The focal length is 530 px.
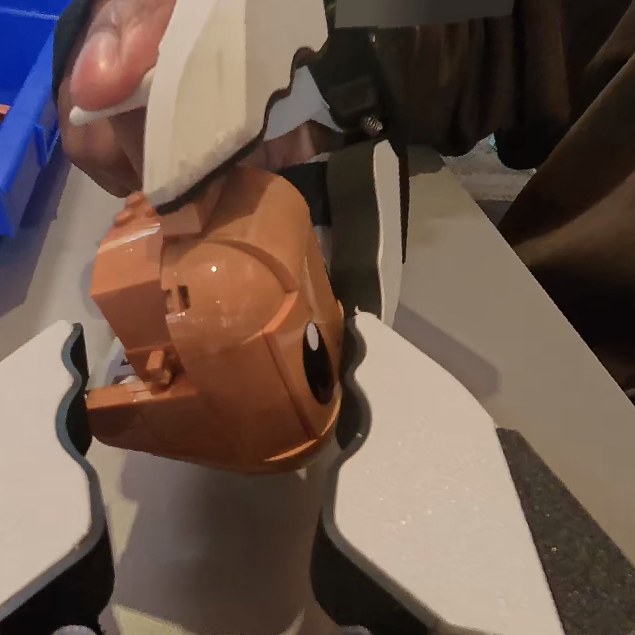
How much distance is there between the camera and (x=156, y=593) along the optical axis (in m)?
0.159

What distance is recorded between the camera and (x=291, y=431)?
11.2 cm

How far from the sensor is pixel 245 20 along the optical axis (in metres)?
0.107

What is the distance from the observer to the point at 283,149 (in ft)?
0.650

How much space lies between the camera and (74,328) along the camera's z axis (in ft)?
0.363

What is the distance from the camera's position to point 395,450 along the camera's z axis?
88 millimetres

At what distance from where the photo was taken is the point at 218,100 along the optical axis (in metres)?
0.099

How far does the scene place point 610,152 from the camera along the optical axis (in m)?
0.334

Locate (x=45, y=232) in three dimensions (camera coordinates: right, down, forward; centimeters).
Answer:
(-14.7, -4.5, 26.3)

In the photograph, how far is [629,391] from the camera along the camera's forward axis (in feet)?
1.011
